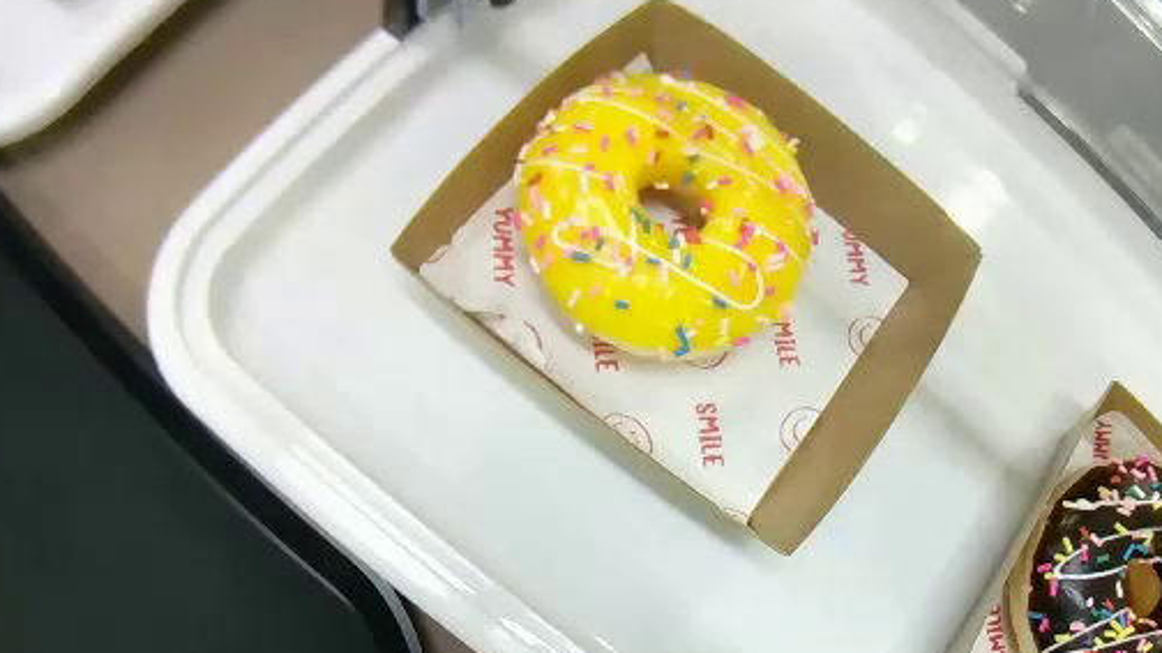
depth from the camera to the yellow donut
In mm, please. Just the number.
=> 230
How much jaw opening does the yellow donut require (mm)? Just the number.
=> 88
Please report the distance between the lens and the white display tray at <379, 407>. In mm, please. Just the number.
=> 239
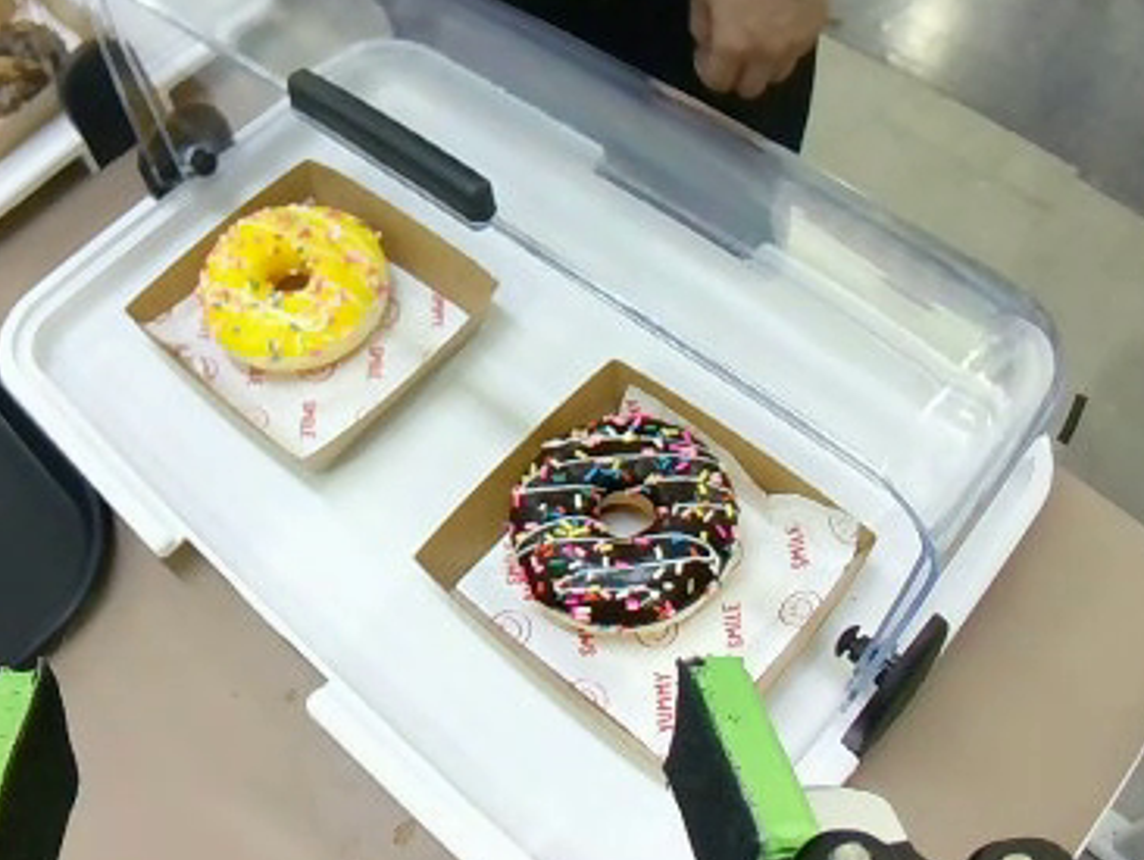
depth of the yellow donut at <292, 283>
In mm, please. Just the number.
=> 560
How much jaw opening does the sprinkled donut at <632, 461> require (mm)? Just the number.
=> 90
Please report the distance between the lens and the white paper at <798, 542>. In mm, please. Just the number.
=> 443
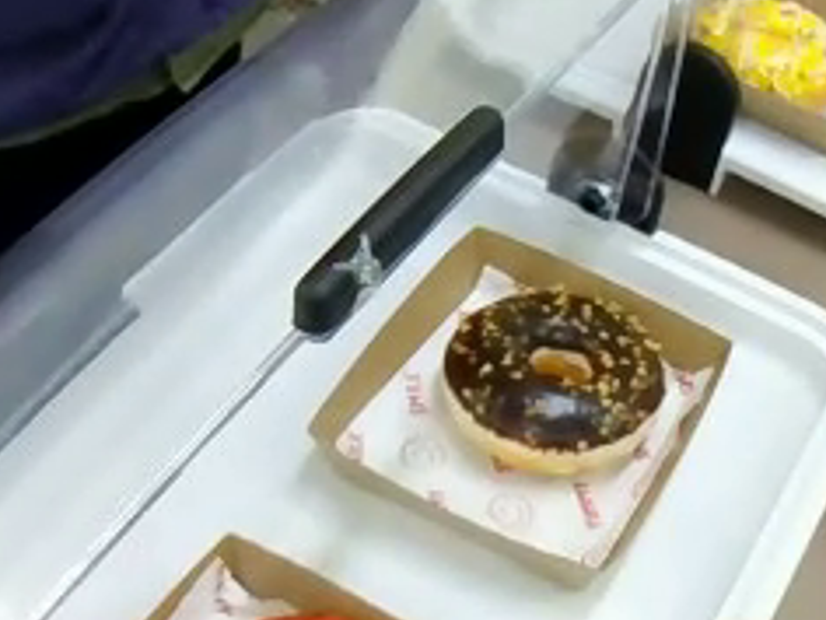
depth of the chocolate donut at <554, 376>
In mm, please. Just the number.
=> 519
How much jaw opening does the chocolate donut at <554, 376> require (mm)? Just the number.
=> 90
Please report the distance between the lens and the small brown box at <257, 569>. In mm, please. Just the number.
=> 457
